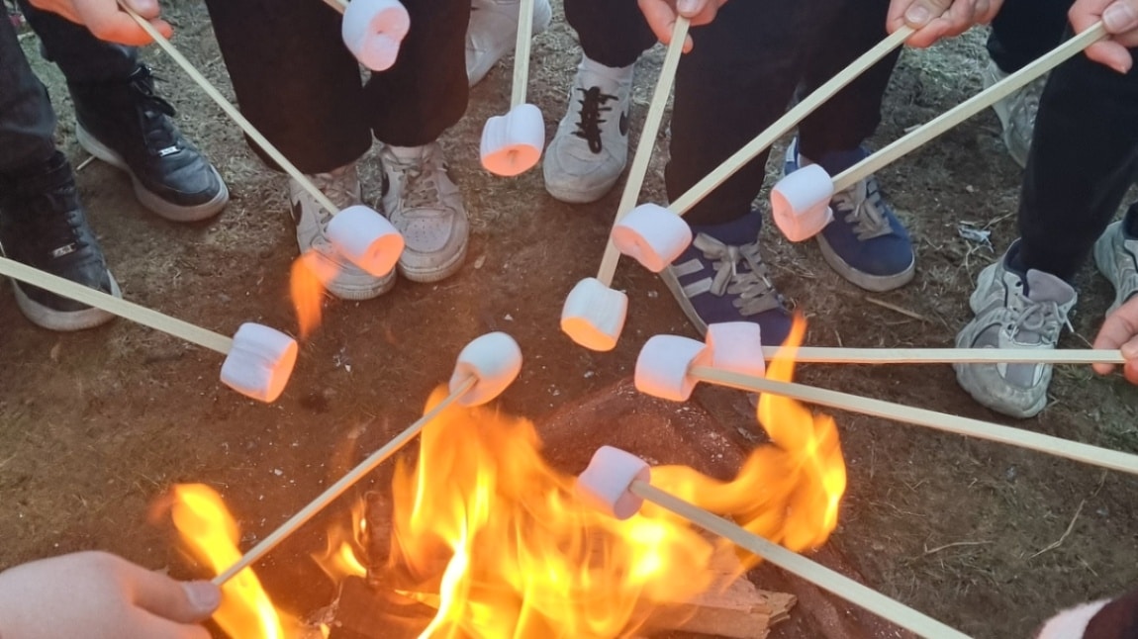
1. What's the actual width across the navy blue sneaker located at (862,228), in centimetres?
It measures about 8.9 cm.
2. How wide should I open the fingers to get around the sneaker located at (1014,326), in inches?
Roughly 3.6 in.
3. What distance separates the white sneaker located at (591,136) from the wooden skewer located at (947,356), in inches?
They're about 26.7 in apart.
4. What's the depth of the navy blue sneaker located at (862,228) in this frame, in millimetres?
Estimated at 1474 mm.
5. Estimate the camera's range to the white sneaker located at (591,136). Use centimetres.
Around 152.4 cm.
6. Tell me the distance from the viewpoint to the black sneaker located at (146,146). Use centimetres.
Maybe 147.1 cm.
